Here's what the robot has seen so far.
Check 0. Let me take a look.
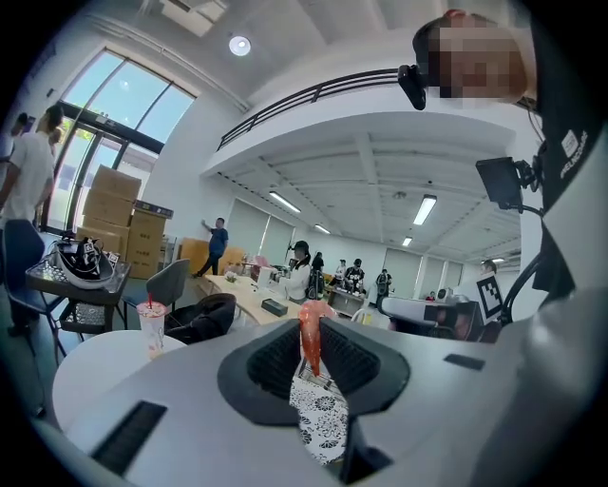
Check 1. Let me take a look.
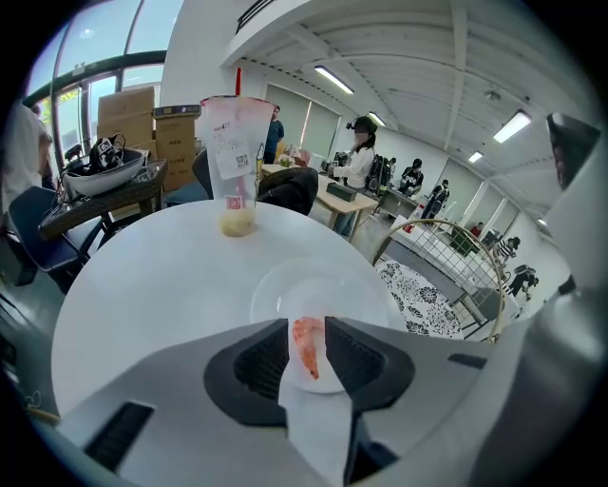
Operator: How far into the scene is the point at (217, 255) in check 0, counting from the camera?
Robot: Approximately 322 centimetres
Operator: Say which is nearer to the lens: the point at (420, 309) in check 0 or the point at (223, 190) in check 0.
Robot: The point at (420, 309) in check 0
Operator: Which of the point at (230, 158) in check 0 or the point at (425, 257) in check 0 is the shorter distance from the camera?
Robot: The point at (230, 158) in check 0
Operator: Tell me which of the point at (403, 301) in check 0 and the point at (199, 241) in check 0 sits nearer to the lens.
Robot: The point at (403, 301) in check 0
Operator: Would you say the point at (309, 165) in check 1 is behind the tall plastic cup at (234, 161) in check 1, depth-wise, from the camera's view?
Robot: Yes
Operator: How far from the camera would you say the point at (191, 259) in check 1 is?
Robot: Approximately 16 centimetres
